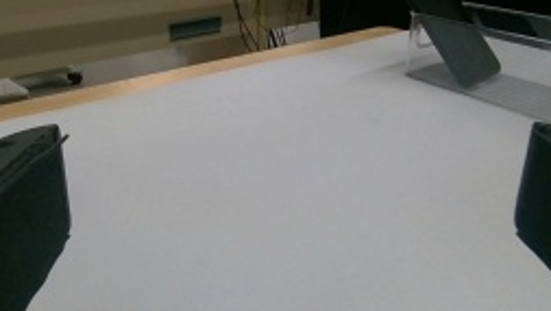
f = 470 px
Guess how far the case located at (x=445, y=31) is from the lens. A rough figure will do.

19 inches.

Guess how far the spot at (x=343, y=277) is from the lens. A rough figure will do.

10 inches.

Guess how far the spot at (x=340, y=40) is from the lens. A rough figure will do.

28 inches.

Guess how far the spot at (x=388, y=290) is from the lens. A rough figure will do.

10 inches.

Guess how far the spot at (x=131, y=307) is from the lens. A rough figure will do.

9 inches.

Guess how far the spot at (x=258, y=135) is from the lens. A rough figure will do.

16 inches.

